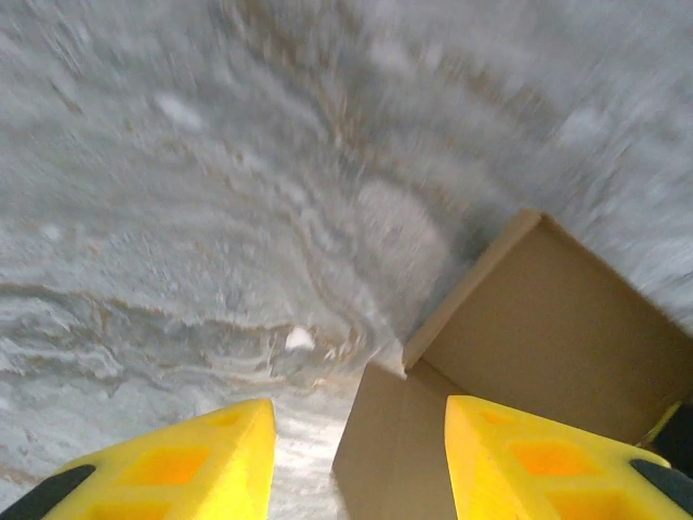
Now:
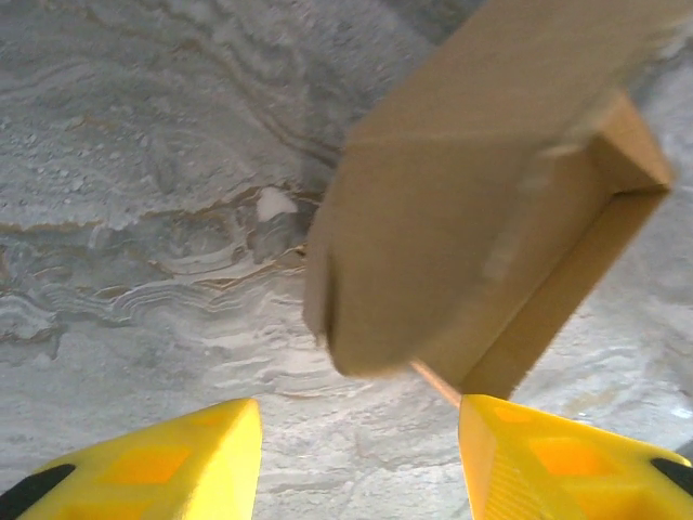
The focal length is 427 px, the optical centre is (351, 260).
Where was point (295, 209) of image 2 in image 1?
[312, 347]
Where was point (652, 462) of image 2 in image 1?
on the gripper
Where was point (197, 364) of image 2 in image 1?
hidden
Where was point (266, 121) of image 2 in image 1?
[316, 281]
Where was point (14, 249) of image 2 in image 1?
[116, 317]
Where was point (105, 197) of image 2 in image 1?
[188, 300]
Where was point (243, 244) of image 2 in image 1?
[267, 360]
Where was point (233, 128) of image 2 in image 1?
[291, 279]
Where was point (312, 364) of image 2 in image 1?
[283, 461]
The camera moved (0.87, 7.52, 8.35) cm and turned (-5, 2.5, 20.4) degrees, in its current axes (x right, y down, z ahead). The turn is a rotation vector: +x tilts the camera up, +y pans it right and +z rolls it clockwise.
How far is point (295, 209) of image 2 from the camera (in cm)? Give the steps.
Match in image 1: (312, 347)
Lens distortion: small
With the camera's turn undone = (312, 347) rotated by (5, -2.5, -20.4) degrees = (320, 321)
Parallax in y = 321 - 209 = 112 px
Pixels from centre = 321 - 260 = 61 px
Depth = (focal length * move down - pixels from centre * move ahead) / parallax = (427 * 7.52 - 61 * 8.35) / 112 = (3211.04 - 509.35) / 112 = 2701.69 / 112 = 24.1 cm
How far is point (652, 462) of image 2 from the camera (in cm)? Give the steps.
Match in image 1: it moves with the camera, so can't triangulate
Estimated depth: about 6.1 cm
